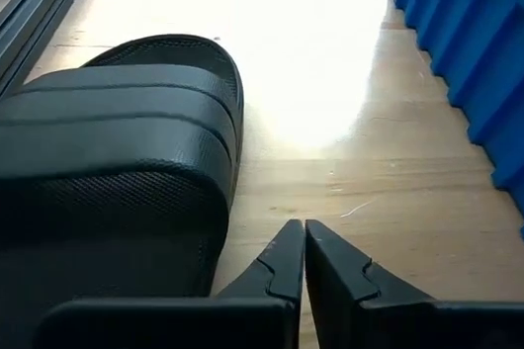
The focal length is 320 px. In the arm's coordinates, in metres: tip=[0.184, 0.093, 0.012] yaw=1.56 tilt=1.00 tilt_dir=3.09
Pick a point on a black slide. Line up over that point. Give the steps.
Black slide: pixel (101, 154)
Where the gripper would land: (299, 271)
Error right in the image ≈ -0.061 m
Error up in the image ≈ 0.007 m
Image right, in the arm's axes = (cos(yaw), sin(yaw)) = (cos(1.56), sin(1.56)) = (0.011, 1.000)
Image up, in the arm's axes = (-sin(yaw), cos(yaw)) = (-1.000, 0.011)
Move = error right × image right + error up × image up = -0.061 × (0.011, 1.000) + 0.007 × (-1.000, 0.011) = (-0.008, -0.061) m
Goal = tip + move = (0.184, 0.093) + (-0.008, -0.061) = (0.176, 0.032) m
Distance to move = √((-0.008)² + (-0.061)²) = 0.062 m
Lined up before the move (within 0.02 m)? 0.062 ≥ 0.02, so no
